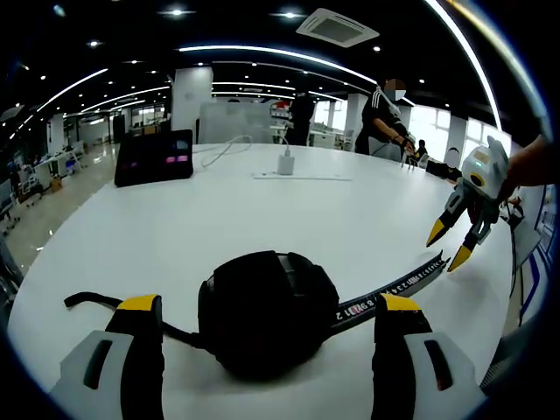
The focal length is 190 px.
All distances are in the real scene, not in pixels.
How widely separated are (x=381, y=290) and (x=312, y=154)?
797mm

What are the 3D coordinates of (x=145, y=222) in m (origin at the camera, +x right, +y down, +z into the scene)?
(-0.210, 0.015, 0.248)

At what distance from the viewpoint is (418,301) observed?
0.156 metres

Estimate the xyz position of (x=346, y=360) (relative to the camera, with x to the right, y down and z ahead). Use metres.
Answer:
(0.059, 0.122, 0.109)

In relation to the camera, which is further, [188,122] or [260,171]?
[188,122]

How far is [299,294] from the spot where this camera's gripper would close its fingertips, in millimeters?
45

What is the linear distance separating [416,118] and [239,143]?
6.226 m

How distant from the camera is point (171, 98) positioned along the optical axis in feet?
11.491

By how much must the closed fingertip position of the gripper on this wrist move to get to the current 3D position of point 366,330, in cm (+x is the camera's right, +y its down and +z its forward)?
(8.3, 5.2, 1.9)

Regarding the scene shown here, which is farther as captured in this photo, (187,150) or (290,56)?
(290,56)

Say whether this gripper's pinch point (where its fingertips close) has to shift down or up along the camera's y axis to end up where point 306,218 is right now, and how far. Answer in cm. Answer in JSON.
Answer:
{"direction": "up", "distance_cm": 5.0}

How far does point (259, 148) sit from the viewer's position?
0.887 metres

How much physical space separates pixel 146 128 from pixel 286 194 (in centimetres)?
585.2

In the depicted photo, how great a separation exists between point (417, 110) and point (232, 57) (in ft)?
18.609

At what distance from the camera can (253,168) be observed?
1.799 feet

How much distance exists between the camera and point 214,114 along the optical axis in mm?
967

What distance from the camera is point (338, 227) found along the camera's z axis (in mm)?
294

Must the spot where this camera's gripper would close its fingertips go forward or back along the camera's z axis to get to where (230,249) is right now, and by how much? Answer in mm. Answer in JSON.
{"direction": "forward", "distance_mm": 108}

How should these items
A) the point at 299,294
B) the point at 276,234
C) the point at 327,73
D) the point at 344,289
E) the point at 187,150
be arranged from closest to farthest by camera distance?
the point at 299,294 → the point at 344,289 → the point at 276,234 → the point at 187,150 → the point at 327,73

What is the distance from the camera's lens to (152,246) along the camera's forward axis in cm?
20.5

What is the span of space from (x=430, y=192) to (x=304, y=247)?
768 millimetres

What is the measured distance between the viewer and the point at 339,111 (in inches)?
208.77

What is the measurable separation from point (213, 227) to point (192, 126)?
4.770 meters

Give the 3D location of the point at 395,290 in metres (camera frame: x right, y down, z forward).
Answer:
(0.139, 0.090, 0.167)

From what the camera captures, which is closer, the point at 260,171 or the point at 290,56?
the point at 260,171

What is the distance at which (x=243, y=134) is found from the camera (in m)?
1.039

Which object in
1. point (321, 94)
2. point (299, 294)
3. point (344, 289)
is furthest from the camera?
point (321, 94)
